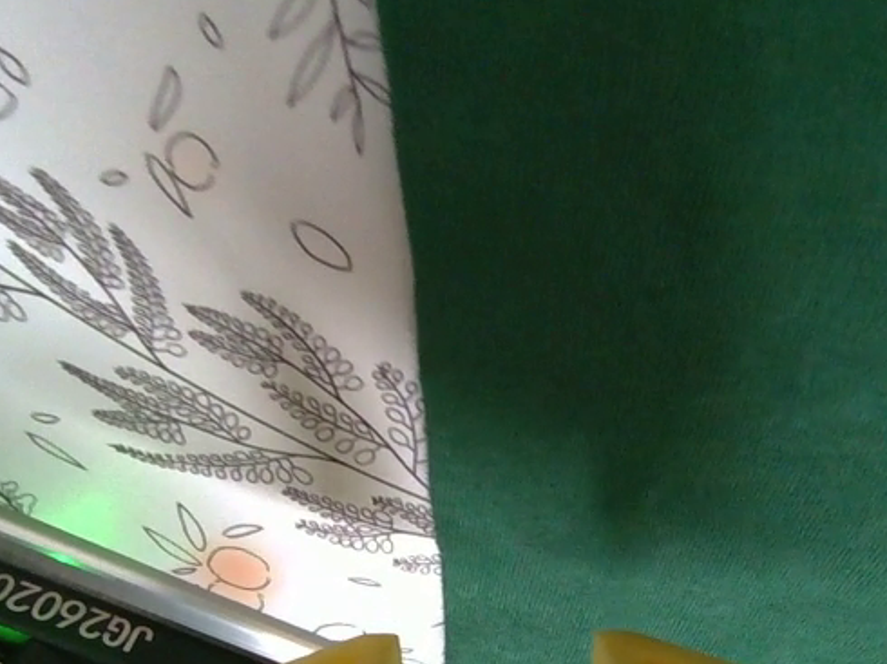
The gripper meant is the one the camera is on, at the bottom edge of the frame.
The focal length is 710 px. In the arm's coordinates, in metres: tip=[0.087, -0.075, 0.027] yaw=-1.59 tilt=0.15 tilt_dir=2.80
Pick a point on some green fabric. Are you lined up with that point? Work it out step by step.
Green fabric: pixel (734, 214)
Going straight down, the gripper lands at: (501, 568)
Gap right in the picture ~ 0.025 m
Gap up in the picture ~ 0.055 m
Picture right, in the arm's axes = (cos(yaw), sin(yaw)) = (cos(-1.59), sin(-1.59)) = (-0.019, -1.000)
Picture up, in the arm's axes = (-sin(yaw), cos(yaw)) = (1.000, -0.019)
Move = gap right * picture right + gap up * picture up = 0.025 * (-0.019, -1.000) + 0.055 * (1.000, -0.019) = (0.055, -0.026) m
New position = tip + move = (0.087, -0.075) + (0.055, -0.026) = (0.142, -0.101) m
Length of the move = sqrt(0.055**2 + (-0.026)**2) = 0.061 m
Lined up (within 0.02 m)? 0.061 >= 0.02, so no
